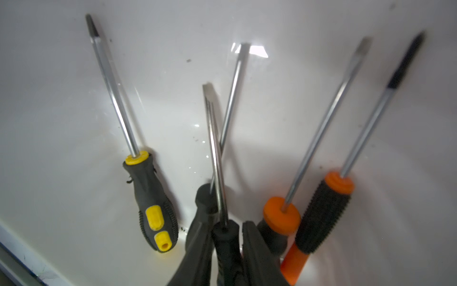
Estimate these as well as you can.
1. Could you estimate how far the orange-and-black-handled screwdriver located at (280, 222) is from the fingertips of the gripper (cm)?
3.1
